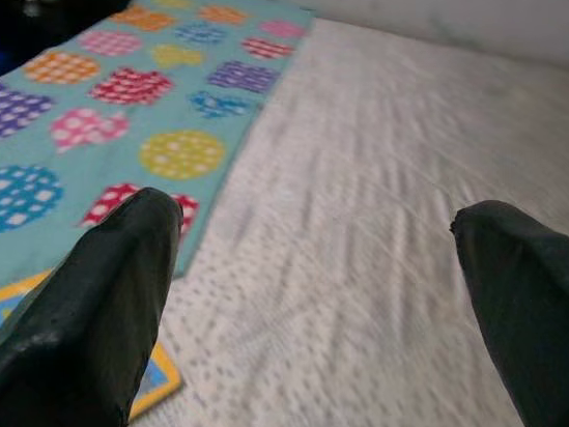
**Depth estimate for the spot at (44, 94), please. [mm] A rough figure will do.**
725 mm.

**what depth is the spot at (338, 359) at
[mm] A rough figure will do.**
Estimated at 440 mm.

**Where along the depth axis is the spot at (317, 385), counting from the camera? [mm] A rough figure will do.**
Roughly 417 mm from the viewpoint.

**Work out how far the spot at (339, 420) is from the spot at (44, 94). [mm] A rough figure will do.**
Estimated: 705 mm.

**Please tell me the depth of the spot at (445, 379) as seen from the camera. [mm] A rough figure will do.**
I'd say 438 mm.

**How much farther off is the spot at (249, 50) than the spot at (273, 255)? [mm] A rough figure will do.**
Looks like 468 mm.

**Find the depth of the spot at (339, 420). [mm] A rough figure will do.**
That's 394 mm.

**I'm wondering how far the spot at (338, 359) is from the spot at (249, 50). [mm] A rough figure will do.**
Around 796 mm.

